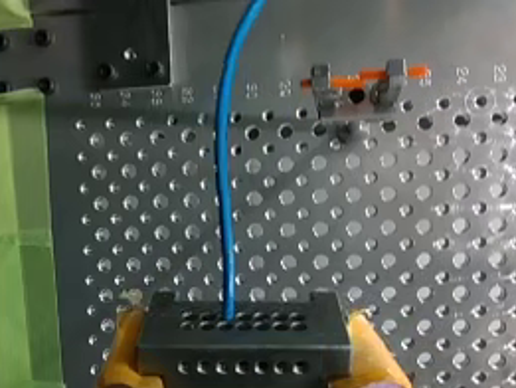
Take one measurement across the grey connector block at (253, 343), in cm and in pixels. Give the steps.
Real size ≈ 4.0 cm
Endpoints: (139, 343), (348, 343)
Apparent size = 348 − 139 = 209 px
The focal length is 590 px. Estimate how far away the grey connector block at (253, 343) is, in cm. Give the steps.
Distance = focal length × real size / apparent size = 590 × 4.0 / 209 = 11.3 cm
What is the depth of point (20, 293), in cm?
39.8
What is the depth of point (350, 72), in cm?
34.8
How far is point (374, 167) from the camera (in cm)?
35.1
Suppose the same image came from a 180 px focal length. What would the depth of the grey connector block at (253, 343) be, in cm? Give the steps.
Distance = focal length × real size / apparent size = 180 × 4.0 / 209 = 3.4 cm
